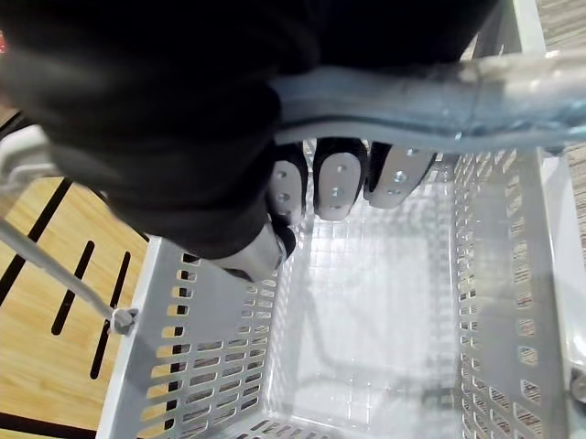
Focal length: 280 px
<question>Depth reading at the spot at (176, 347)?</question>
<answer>The photo places the spot at (176, 347) at a depth of 22.2 centimetres.</answer>
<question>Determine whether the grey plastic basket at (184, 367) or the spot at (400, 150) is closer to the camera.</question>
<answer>Depth-wise, of the grey plastic basket at (184, 367) and the spot at (400, 150), the nearer is the spot at (400, 150).</answer>
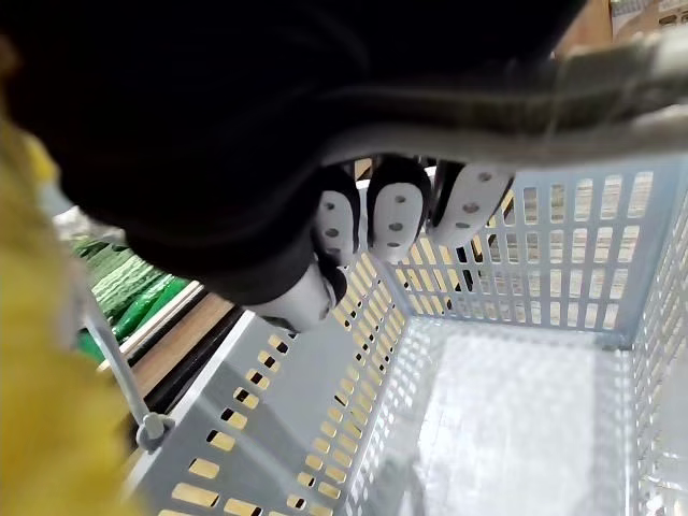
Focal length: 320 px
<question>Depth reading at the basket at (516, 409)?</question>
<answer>The photo places the basket at (516, 409) at a depth of 28.5 centimetres.</answer>
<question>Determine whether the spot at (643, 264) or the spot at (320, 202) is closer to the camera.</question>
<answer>Depth-wise, of the spot at (643, 264) and the spot at (320, 202), the nearer is the spot at (320, 202).</answer>
